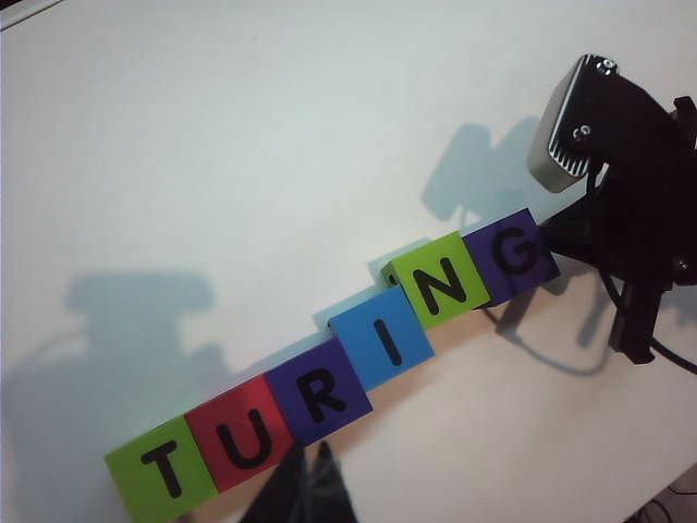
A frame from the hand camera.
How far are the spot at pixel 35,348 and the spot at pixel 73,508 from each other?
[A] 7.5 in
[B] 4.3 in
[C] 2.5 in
B

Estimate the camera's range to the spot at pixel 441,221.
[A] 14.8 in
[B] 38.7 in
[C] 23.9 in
A

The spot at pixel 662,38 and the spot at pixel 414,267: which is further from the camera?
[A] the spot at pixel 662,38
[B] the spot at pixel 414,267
A

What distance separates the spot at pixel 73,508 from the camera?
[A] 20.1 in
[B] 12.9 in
B

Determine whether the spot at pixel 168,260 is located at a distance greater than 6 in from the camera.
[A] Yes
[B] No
A

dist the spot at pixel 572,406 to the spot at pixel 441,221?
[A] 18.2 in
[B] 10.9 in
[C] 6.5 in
C

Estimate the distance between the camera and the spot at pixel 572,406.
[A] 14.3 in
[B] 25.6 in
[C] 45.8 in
A

